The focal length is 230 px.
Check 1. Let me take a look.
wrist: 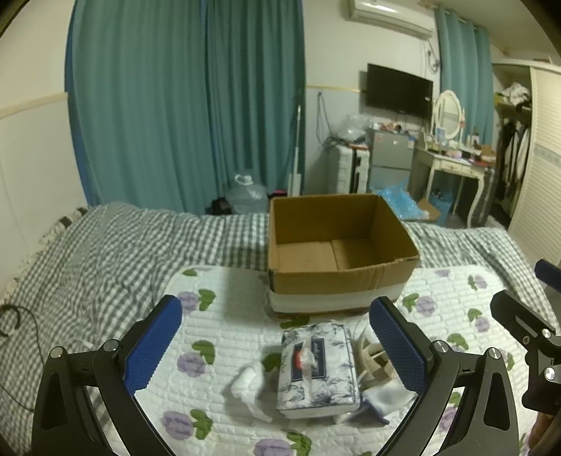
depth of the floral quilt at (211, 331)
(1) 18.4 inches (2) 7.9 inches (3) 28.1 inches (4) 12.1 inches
(4) 12.1 inches
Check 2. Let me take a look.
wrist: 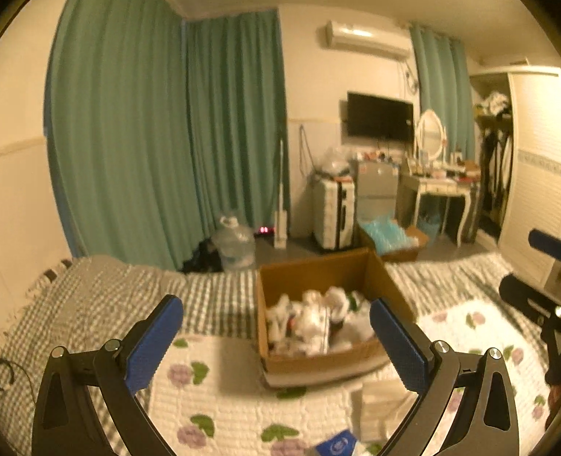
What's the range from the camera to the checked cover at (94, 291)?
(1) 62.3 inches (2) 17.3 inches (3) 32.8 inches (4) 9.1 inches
(2) 17.3 inches
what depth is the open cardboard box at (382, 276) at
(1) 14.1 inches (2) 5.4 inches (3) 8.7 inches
(1) 14.1 inches
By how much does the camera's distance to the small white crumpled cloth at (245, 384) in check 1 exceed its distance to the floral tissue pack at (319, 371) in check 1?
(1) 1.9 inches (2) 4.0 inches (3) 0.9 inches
(1) 1.9 inches
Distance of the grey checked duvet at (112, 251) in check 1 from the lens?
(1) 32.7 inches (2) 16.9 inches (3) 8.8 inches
(2) 16.9 inches
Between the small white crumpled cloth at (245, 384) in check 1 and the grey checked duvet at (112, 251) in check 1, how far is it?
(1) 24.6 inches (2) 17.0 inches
(2) 17.0 inches
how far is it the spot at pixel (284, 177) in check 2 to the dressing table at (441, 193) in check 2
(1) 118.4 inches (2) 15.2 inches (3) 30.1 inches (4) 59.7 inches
(4) 59.7 inches
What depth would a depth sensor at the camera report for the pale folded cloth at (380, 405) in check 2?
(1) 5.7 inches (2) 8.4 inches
(2) 8.4 inches
